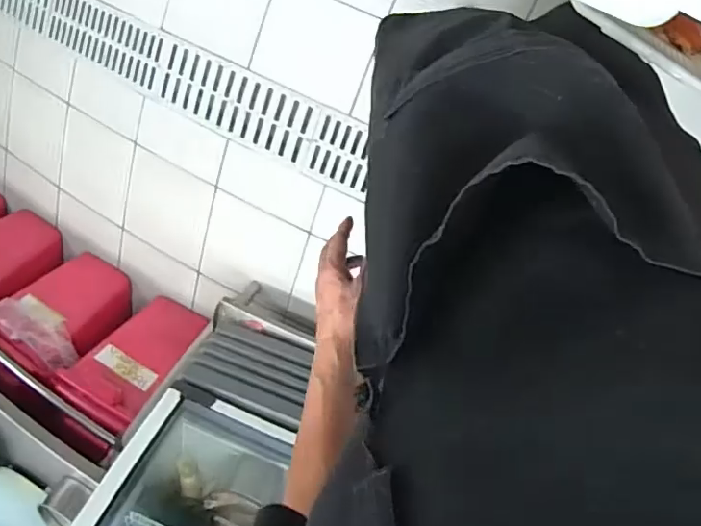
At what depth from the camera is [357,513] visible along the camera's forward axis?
248mm

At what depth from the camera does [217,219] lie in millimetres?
1743

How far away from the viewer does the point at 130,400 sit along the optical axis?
1.489m

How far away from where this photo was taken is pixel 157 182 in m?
1.740

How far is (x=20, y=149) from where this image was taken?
6.090 feet

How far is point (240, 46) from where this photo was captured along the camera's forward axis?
1465 millimetres

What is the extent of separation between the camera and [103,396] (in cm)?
144.9

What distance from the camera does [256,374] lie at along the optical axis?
1481 millimetres
